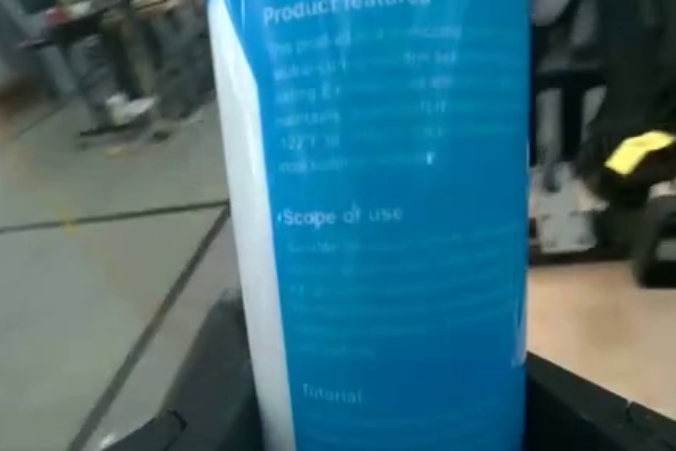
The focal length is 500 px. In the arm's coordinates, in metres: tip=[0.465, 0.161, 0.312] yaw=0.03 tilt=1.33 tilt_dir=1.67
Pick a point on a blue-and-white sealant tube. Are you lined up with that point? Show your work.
Blue-and-white sealant tube: at (373, 76)
Where the gripper would land if lowered straight down: (376, 357)
Offset right in the picture ≈ 0.013 m
Offset up in the picture ≈ -0.012 m (measured in the arm's xy plane; from this camera angle, the point appears above the landing spot)
Picture right, in the arm's axes = (cos(yaw), sin(yaw)) = (cos(0.03), sin(0.03)) = (1.000, 0.030)
Picture up, in the arm's axes = (-sin(yaw), cos(yaw)) = (-0.030, 1.000)
Move = offset right × picture right + offset up × picture up = 0.013 × (1.000, 0.030) + (-0.012) × (-0.030, 1.000) = (0.013, -0.012) m
Goal = tip + move = (0.465, 0.161) + (0.013, -0.012) = (0.478, 0.149) m
Distance to move = √(0.013² + (-0.012)²) = 0.018 m
Lined up (within 0.02 m)? 0.018 < 0.02, so yes
